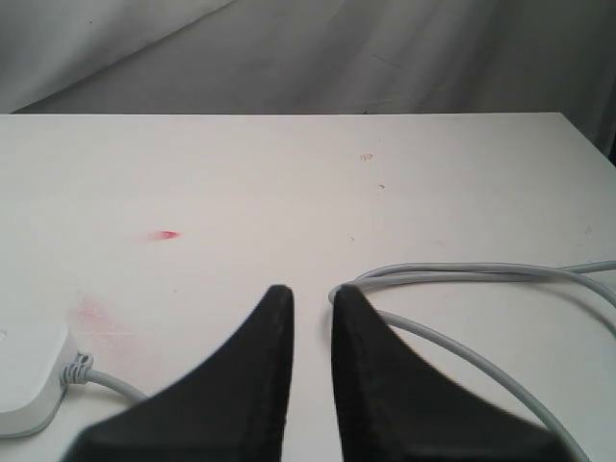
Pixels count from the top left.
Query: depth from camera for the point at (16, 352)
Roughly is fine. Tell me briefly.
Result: It's 293 millimetres away.
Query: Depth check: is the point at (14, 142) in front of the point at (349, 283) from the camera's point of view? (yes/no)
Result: No.
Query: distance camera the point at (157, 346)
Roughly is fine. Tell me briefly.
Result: Around 331 millimetres.
